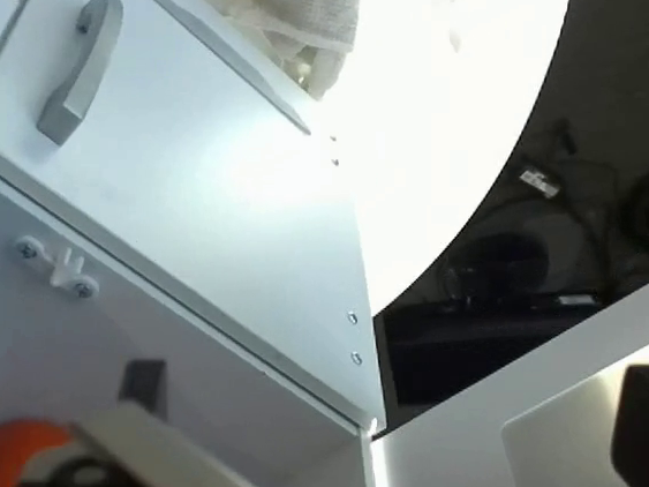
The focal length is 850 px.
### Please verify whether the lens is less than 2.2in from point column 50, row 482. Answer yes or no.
no

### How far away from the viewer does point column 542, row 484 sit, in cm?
Point column 542, row 484 sits about 30.3cm away.

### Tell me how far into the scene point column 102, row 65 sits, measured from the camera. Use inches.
That's 15.0in.

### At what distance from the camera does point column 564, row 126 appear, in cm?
Approximately 166.2cm.

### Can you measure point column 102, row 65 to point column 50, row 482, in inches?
Straight line: 11.9in.

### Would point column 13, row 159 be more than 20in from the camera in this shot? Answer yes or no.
no

